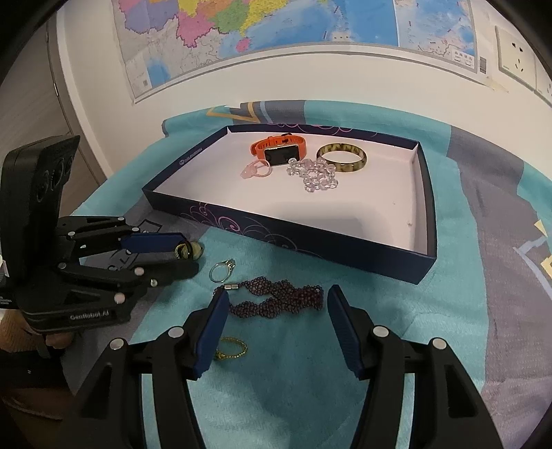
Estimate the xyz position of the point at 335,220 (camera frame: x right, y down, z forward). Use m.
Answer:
(0.050, -0.016, 0.175)

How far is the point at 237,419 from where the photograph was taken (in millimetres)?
87

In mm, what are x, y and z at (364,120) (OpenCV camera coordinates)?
(141, -191, 282)

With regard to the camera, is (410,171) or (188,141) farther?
(188,141)

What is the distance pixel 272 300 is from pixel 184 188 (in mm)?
197

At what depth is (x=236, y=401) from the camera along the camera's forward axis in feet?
0.311

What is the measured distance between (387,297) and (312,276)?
0.180ft

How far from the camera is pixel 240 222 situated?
6.46 inches

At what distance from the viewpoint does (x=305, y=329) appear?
0.396 feet

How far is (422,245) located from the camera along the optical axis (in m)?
0.130

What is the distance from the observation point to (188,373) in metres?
0.061

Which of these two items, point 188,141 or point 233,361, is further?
point 188,141

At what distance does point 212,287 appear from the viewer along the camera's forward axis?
0.151m

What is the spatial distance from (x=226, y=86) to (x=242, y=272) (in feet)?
1.372

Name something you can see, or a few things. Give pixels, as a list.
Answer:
- purple bracelet (276, 302)
- gold-green ring (231, 349)

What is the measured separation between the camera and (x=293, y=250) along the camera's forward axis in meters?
0.162

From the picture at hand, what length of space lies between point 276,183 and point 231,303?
0.137 m

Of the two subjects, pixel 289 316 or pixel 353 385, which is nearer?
pixel 353 385
